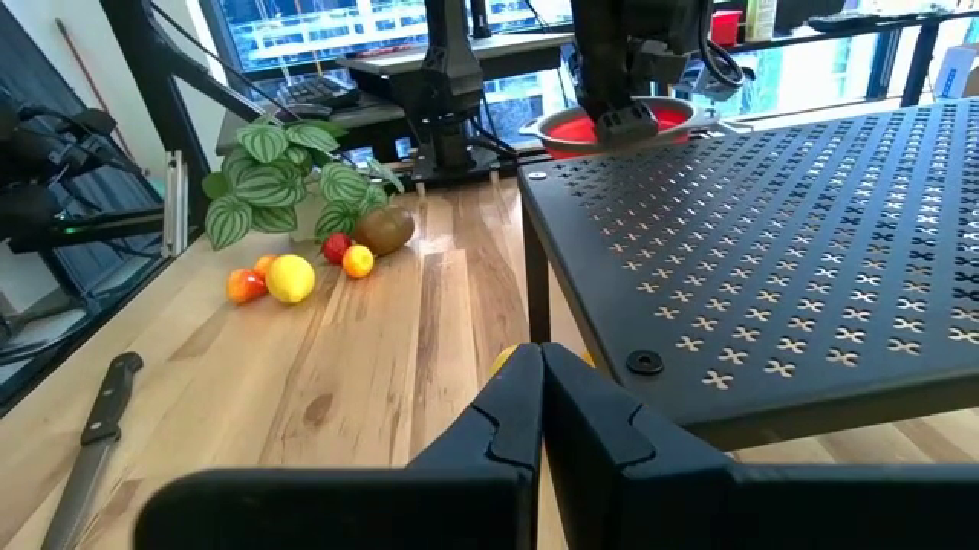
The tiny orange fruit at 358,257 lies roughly 17.2 in from the fingertips.
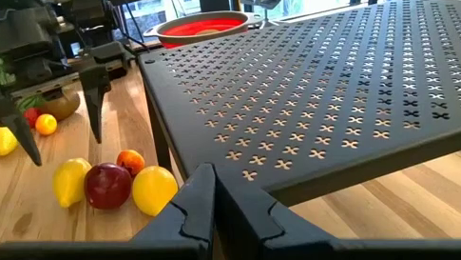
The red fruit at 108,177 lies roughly 8.5 in from the fingertips.
